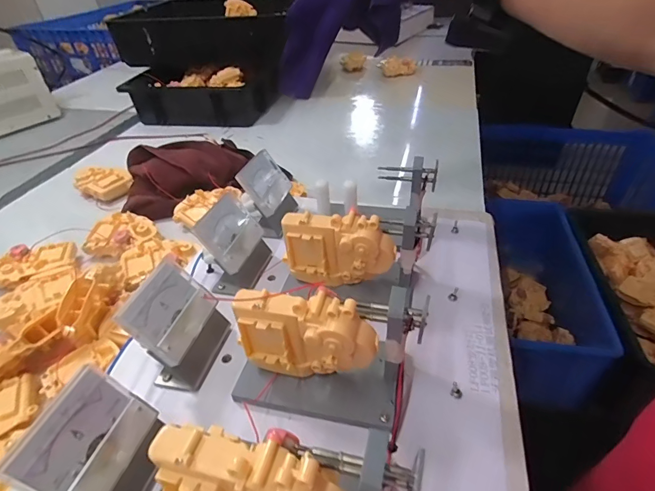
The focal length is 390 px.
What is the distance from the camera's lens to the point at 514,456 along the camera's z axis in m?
0.248

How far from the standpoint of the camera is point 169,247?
1.688ft

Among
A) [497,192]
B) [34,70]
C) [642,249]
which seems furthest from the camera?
[497,192]

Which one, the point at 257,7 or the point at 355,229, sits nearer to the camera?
the point at 355,229

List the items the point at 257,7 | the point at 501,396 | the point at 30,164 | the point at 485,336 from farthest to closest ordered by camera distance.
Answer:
1. the point at 257,7
2. the point at 30,164
3. the point at 485,336
4. the point at 501,396

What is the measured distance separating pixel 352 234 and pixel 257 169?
0.166 meters

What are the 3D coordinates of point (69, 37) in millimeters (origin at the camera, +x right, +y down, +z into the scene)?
(-1017, -823, 1560)

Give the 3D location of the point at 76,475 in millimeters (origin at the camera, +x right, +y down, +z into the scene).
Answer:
(-136, 125, 215)

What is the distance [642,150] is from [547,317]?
40.89 inches

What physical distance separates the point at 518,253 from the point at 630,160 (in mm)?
858

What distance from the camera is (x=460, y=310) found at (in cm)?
34.7

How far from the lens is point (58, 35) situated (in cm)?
155.8

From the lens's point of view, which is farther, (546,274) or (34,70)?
(546,274)

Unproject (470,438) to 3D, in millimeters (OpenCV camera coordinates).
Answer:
(97, 131, 260)

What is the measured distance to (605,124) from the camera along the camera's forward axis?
4.958 ft

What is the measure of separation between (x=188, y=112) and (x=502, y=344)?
834 millimetres

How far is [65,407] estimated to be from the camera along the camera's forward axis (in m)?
0.221

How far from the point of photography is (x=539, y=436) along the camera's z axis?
0.761 metres

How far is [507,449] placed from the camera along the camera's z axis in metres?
0.253

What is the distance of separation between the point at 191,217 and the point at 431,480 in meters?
0.461

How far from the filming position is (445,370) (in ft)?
0.987

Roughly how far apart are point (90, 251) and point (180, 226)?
0.120 meters

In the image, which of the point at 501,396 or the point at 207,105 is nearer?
the point at 501,396
